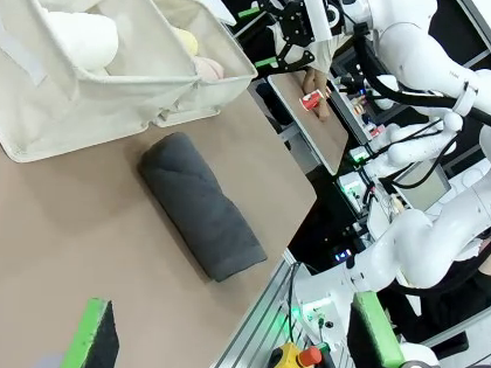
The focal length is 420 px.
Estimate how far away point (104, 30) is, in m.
0.549
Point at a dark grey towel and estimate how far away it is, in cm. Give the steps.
Location: (208, 220)
Edge pixels: (157, 144), (241, 270)
Span in pixels = √((241 − 157)² + (270 − 144)²) = 151 px
Real span ≈ 20.4 cm
Distance = focal length × real span / span in pixels = 420 × 20.4 / 151 = 56.7 cm
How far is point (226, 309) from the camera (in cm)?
57.8
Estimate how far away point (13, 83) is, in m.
0.396
